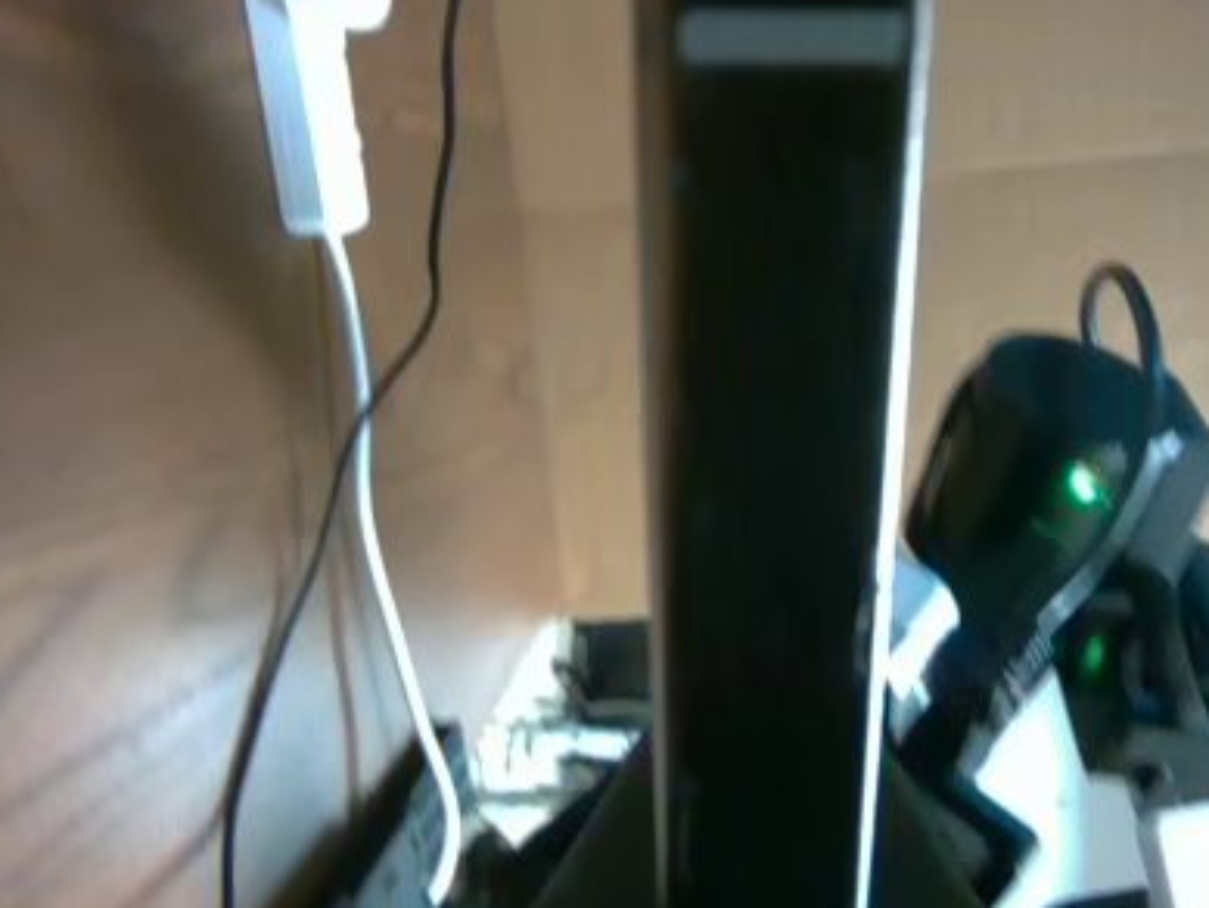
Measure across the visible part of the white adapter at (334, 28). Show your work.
Actual span ≈ 6.8 cm
Edges: (254, 43), (382, 20)
Span in pixels = sqrt((382 - 254)^2 + (43 - 20)^2) = 130 px
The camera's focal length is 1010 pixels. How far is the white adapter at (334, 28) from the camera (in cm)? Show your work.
Depth = focal length * actual span / span in pixels = 1010 * 6.8 / 130 = 52.8 cm
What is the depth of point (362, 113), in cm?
62.7
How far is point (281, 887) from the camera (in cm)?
47.9
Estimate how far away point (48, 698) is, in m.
0.344
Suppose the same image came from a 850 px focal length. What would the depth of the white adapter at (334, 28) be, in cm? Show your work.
Depth = focal length * actual span / span in pixels = 850 * 6.8 / 130 = 44.5 cm
